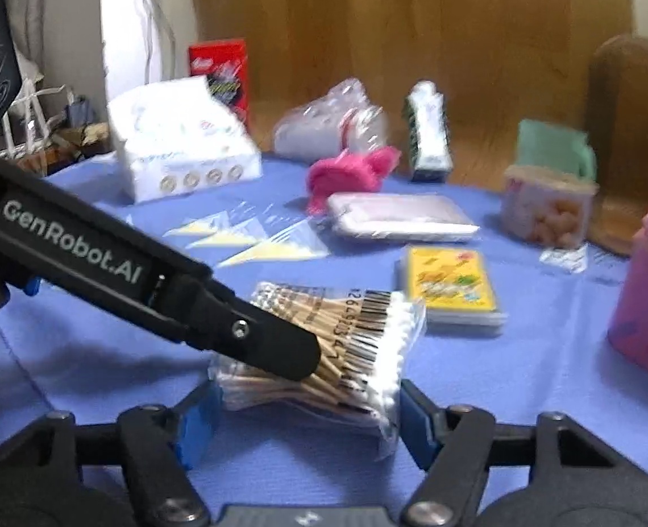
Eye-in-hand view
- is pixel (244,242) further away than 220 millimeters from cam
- Yes
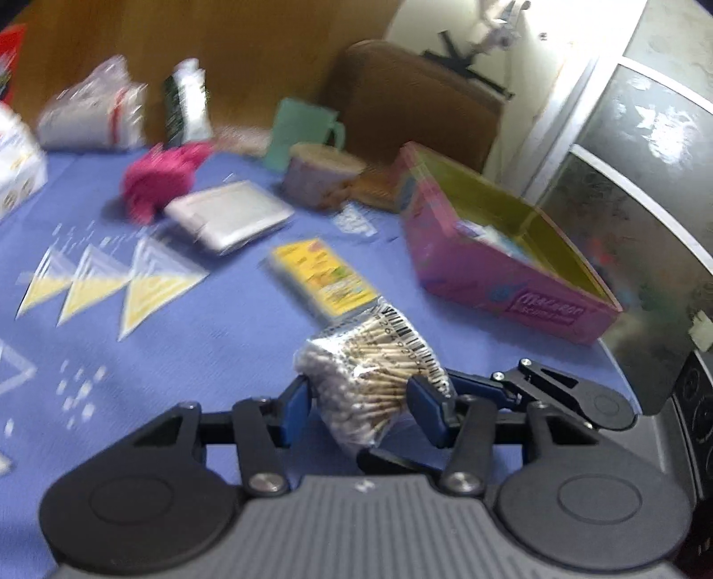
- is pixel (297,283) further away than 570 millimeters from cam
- No
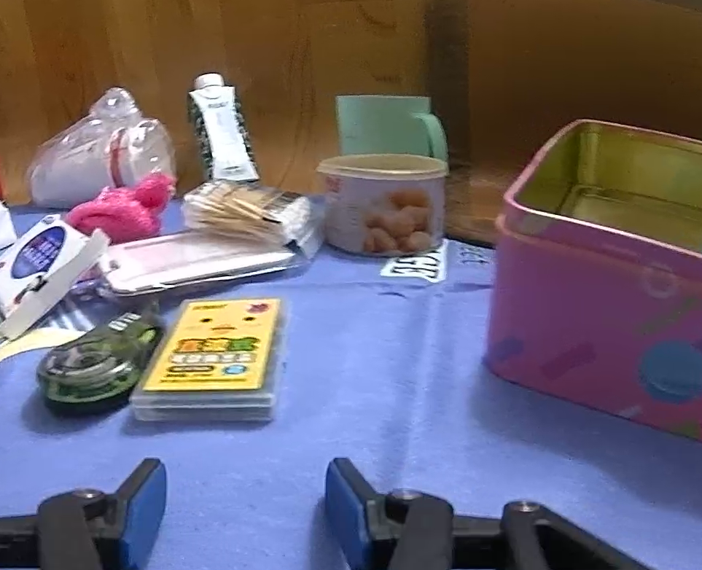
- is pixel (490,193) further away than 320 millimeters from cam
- Yes
